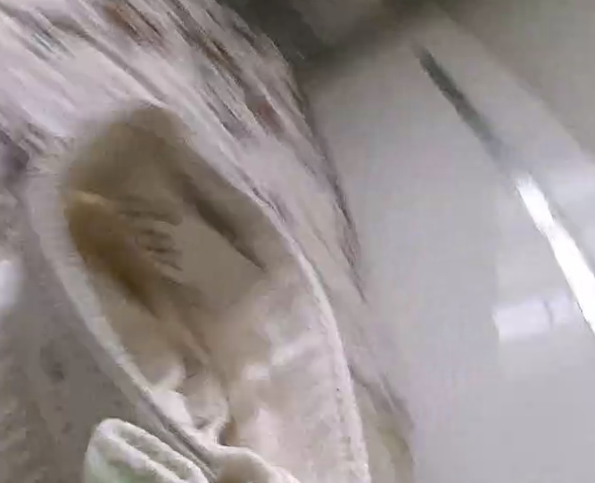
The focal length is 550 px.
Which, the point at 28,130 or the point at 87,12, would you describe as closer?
the point at 28,130

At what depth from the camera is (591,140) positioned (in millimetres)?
958

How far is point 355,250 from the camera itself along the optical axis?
3.512 ft

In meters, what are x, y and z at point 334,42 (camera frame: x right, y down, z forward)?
(0.139, -0.624, 1.642)

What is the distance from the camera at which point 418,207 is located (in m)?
1.081

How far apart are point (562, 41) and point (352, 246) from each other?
2.574ft

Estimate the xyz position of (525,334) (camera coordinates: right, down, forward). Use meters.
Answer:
(0.354, 0.121, 0.781)

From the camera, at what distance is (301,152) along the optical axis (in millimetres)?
1191

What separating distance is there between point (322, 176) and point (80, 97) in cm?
66.1

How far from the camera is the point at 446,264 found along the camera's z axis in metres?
0.953

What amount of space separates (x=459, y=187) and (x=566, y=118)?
0.290 m

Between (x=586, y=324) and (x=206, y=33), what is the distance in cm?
101.1

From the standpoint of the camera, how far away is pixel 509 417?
70.7 cm

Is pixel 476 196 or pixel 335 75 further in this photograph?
pixel 335 75

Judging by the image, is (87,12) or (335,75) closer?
(87,12)

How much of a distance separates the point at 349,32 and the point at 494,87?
576 mm

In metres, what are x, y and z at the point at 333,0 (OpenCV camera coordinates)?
(0.143, -0.739, 1.568)

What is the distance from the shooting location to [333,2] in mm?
1574

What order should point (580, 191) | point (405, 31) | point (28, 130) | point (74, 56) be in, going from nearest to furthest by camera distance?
1. point (28, 130)
2. point (74, 56)
3. point (580, 191)
4. point (405, 31)

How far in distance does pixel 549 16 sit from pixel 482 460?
3.841 ft

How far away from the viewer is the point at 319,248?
921 millimetres

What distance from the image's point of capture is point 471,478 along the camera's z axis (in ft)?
2.206

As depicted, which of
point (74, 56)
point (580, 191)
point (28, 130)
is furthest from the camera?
point (580, 191)
